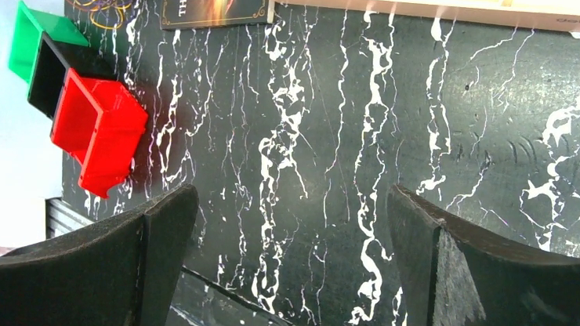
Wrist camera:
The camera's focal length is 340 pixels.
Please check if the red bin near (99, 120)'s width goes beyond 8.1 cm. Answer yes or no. yes
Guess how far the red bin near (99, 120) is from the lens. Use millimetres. 477 mm
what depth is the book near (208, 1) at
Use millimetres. 444 mm
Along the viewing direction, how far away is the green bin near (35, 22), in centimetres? 58.7 cm
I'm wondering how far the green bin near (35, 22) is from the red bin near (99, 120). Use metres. 0.279 m
